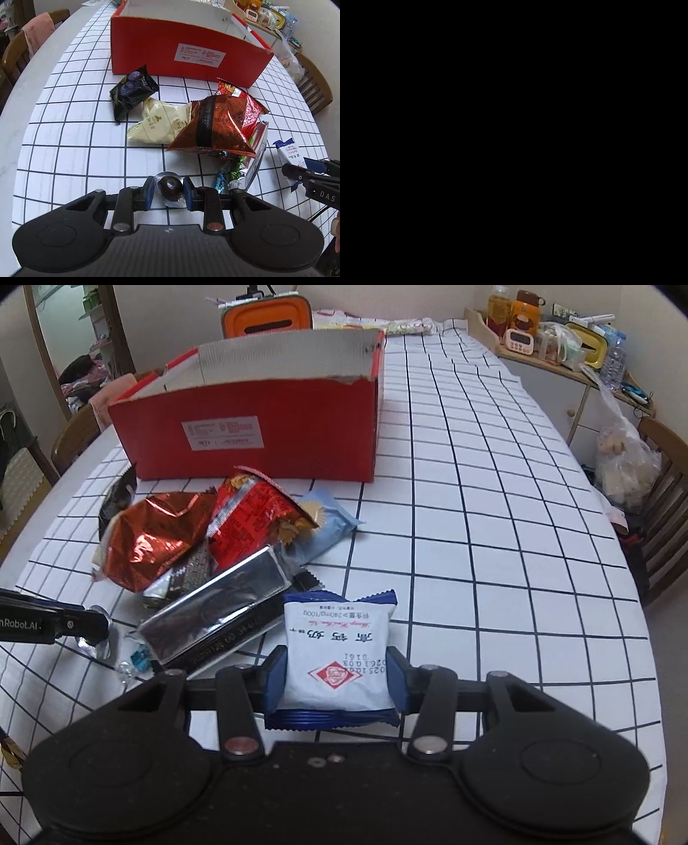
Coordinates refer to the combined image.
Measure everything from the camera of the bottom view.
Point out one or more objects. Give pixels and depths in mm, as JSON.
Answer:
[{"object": "white-and-blue milk snack pouch", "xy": [337, 642], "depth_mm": 139}, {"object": "long silver foil pack", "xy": [215, 607], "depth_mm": 179}, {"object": "pale blue packet", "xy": [331, 522], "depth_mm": 244}]

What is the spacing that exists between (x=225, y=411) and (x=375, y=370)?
0.132m

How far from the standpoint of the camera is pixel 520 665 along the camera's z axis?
185 mm

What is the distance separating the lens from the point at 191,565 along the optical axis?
7.63 inches

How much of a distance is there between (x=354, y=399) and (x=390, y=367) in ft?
1.273

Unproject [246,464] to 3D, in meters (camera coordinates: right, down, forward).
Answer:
(-0.091, -0.112, 0.293)

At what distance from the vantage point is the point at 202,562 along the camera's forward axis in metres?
0.200

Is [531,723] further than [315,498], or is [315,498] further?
[315,498]

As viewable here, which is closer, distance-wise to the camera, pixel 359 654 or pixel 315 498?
pixel 359 654

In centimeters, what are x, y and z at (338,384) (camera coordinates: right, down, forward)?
(0.0, -14.5, 20.9)

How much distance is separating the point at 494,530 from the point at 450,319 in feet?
2.916

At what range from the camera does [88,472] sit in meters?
0.368

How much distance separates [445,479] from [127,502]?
1.016 ft

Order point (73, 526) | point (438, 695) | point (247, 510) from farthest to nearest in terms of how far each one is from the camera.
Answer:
point (73, 526) > point (247, 510) > point (438, 695)

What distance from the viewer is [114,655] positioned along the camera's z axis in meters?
0.199

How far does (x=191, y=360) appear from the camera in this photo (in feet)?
1.167

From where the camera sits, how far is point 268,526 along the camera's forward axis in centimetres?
20.7

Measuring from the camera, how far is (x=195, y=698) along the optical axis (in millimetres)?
84
